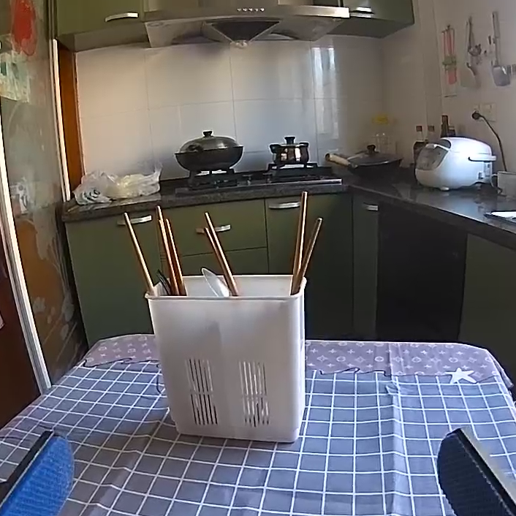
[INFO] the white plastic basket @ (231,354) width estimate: 14.0 centimeters
